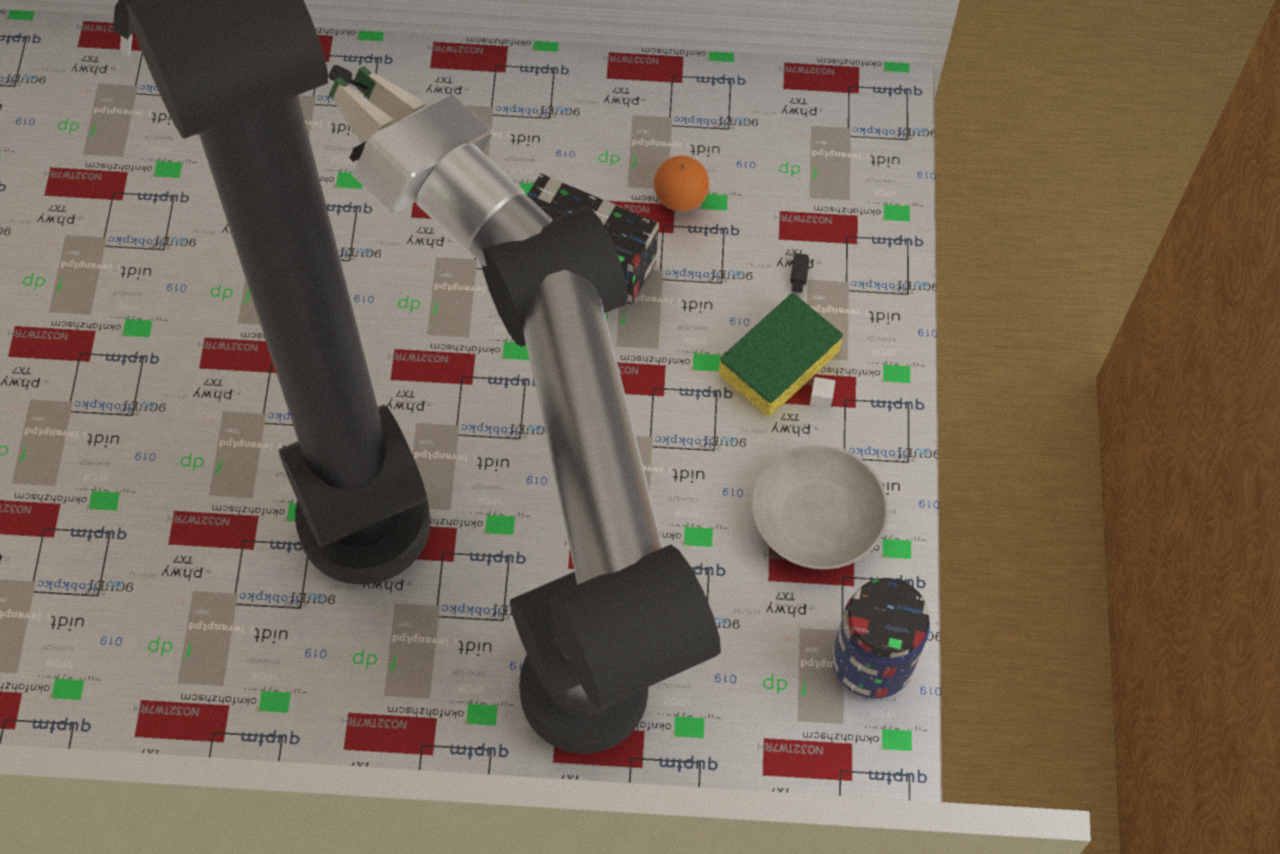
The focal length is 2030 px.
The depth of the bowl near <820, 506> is 2.05 m.
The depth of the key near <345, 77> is 1.85 m.
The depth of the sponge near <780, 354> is 2.09 m.
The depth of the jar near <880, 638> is 1.86 m.
